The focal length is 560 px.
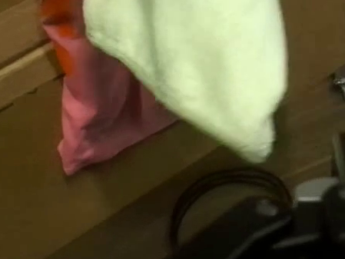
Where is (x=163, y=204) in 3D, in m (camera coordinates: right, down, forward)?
(-0.012, 0.117, 0.925)

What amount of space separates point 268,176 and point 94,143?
0.495 m

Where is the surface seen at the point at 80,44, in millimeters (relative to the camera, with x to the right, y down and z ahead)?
(-70, -68, 470)

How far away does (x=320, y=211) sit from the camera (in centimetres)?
12.5

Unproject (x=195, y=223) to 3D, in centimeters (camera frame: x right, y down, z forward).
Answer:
(4.0, 15.5, 95.8)

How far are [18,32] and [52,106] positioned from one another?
70 mm

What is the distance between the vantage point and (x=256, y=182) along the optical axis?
3.126 feet

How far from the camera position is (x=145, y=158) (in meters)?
0.561

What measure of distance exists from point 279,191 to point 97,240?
0.304 m

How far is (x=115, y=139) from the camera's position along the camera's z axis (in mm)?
532

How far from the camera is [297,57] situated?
55.3 cm

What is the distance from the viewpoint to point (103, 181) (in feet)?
1.837

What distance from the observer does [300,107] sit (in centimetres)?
90.9

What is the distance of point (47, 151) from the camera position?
0.532m

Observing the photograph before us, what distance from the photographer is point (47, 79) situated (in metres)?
0.503
